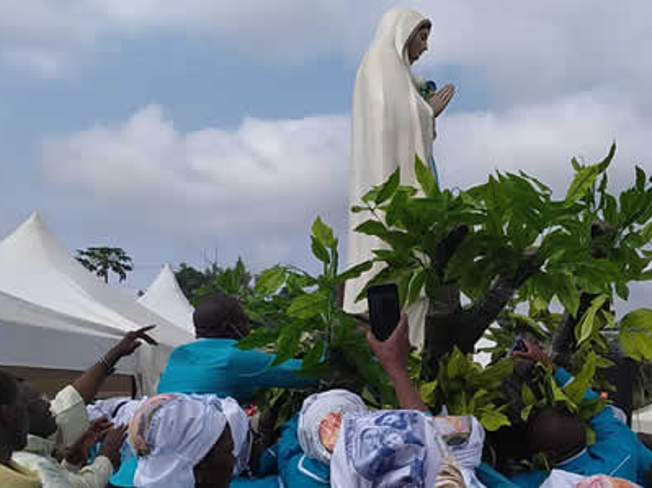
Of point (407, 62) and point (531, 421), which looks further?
point (407, 62)

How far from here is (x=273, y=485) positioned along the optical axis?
2.87m

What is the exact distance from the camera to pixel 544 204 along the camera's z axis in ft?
8.41

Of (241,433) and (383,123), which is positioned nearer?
(241,433)

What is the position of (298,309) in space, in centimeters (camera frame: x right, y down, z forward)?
(-8, 20, 278)

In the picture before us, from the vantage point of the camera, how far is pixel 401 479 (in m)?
1.94

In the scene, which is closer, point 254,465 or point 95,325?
point 254,465

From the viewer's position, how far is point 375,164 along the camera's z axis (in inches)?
181

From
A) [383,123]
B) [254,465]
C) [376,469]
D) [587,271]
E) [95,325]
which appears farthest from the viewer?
[95,325]

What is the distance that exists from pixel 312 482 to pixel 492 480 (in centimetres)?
54

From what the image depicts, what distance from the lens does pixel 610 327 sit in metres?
2.97

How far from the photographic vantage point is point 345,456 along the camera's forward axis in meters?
2.05

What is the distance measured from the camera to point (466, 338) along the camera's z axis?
284 cm

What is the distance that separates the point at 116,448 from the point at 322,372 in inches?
46.6

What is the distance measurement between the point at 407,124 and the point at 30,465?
2556mm

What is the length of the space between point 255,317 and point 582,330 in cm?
122

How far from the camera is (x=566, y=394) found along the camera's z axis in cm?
295

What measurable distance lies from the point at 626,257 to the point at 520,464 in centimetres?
78

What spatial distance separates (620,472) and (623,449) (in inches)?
3.5

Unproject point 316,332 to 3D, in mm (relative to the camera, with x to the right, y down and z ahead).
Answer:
(-29, 280, 2901)

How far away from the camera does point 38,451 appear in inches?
144

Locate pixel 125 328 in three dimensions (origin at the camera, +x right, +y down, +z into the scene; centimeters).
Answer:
(-227, 97, 1063)

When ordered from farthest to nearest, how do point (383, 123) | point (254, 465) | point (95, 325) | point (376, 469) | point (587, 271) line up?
1. point (95, 325)
2. point (383, 123)
3. point (254, 465)
4. point (587, 271)
5. point (376, 469)
